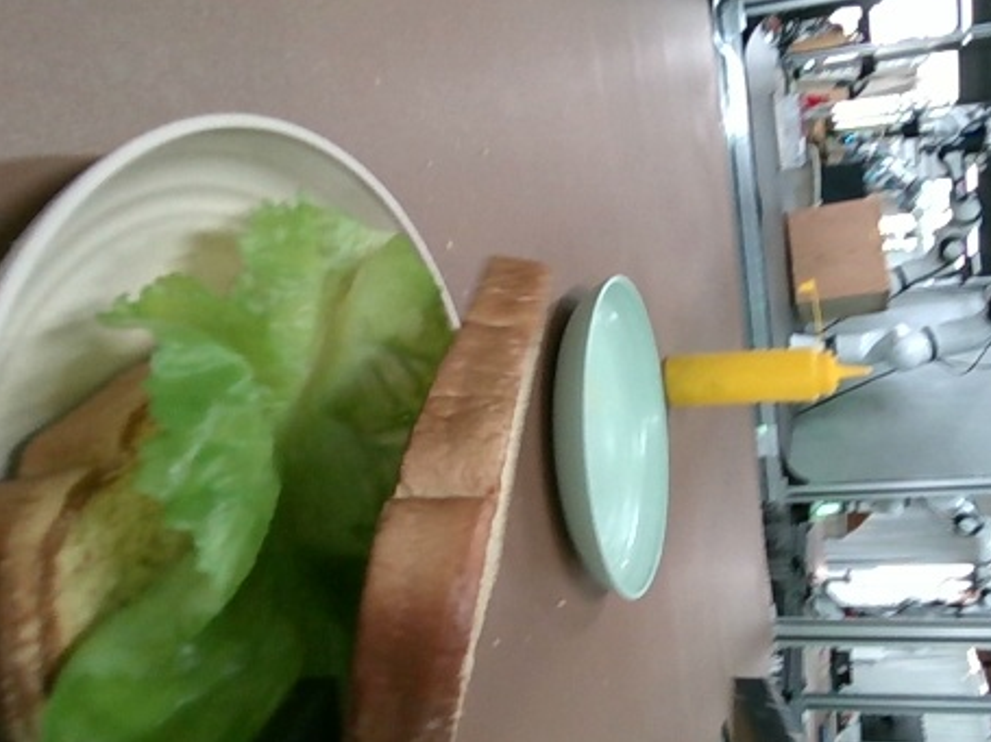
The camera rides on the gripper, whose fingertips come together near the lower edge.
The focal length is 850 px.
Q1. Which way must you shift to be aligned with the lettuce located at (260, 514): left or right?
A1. Left, I think.

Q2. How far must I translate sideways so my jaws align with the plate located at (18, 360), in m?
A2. 0.095 metres to the left.

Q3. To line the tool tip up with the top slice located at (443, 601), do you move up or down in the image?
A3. Head up to aim at the top slice located at (443, 601).

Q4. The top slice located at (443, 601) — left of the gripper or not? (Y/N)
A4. Y

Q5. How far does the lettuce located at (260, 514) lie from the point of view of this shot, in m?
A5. It's roughly 0.162 metres from the lens.

